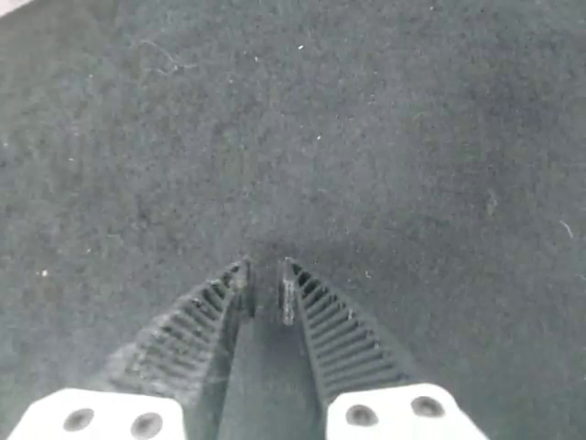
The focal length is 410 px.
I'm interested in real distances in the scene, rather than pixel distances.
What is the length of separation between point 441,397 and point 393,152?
9.3 cm

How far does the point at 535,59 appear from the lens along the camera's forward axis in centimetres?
16.3

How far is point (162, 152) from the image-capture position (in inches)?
5.84

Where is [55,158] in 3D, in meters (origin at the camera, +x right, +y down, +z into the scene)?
(-0.086, -0.022, 0.146)

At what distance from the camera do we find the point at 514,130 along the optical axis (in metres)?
0.155

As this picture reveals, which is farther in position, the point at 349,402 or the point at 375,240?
the point at 375,240

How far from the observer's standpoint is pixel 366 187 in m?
0.150

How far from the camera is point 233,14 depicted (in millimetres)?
167

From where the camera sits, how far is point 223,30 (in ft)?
0.547

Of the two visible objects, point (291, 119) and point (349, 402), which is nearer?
point (349, 402)

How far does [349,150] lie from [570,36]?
0.336 feet

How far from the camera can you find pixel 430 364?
0.143 metres

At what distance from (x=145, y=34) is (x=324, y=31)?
2.79 inches

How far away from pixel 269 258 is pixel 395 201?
50mm

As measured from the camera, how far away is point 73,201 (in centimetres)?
14.5

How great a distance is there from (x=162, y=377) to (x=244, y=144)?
0.291 feet

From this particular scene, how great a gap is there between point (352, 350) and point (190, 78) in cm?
11.4

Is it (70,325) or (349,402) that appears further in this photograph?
(70,325)

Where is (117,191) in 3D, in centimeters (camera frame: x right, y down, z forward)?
(-6.4, -1.0, 14.6)

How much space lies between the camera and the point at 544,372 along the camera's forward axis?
14.1 centimetres

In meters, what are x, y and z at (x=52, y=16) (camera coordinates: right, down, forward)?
(-0.092, -0.076, 0.154)
